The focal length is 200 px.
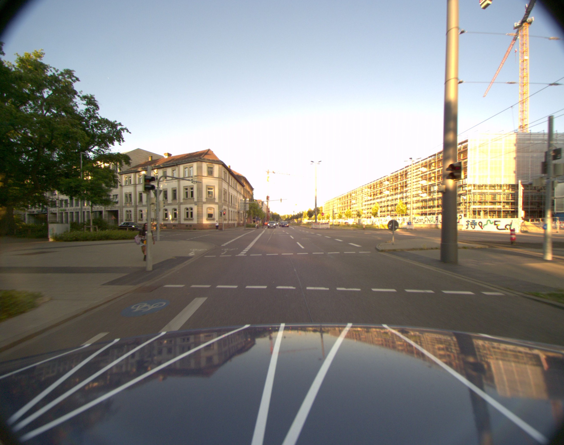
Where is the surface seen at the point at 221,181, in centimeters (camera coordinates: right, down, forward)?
(-1111, -781, 3586)

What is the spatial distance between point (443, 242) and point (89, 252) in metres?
15.8

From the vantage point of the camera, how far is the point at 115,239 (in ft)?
50.9

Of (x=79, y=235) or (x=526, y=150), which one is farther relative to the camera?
(x=526, y=150)

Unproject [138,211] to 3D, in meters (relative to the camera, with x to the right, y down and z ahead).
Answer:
(-30.36, -2.67, 41.56)

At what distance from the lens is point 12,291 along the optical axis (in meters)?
4.78

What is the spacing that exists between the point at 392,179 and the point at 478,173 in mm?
34867

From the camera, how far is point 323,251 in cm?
1024

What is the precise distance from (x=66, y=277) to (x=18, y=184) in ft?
96.0

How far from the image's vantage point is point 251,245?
1353cm

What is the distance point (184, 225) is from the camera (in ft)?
117

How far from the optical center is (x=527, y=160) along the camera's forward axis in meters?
44.9

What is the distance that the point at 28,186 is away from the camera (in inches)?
908

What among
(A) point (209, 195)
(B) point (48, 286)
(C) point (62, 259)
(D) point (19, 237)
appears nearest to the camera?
(B) point (48, 286)

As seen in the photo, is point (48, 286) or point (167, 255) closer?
point (48, 286)

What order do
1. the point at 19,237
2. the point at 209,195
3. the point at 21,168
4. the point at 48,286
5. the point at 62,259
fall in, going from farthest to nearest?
1. the point at 209,195
2. the point at 19,237
3. the point at 21,168
4. the point at 62,259
5. the point at 48,286

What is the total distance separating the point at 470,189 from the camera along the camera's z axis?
46756mm

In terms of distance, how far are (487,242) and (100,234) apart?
27586mm

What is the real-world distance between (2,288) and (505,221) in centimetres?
4678

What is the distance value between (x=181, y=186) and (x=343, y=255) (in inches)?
1389

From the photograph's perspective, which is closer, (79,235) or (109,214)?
(79,235)

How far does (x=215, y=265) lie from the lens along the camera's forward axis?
25.6 ft

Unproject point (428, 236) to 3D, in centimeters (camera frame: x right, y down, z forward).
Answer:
(1307, 109, 1783)
